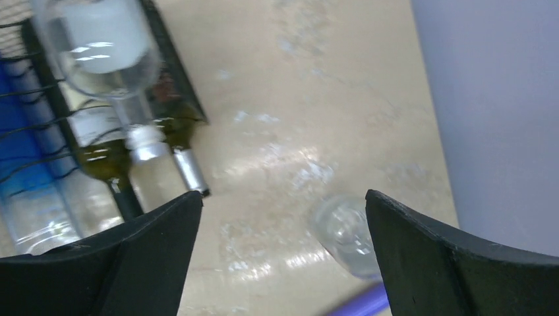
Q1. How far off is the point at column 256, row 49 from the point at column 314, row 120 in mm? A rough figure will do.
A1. 147 mm

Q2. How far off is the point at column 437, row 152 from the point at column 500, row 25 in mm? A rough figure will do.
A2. 200 mm

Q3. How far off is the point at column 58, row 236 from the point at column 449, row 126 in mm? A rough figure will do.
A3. 635 mm

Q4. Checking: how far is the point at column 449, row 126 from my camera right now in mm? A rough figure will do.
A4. 484 mm

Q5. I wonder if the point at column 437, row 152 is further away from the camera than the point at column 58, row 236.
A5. yes

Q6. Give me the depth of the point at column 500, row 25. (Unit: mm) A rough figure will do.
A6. 370 mm

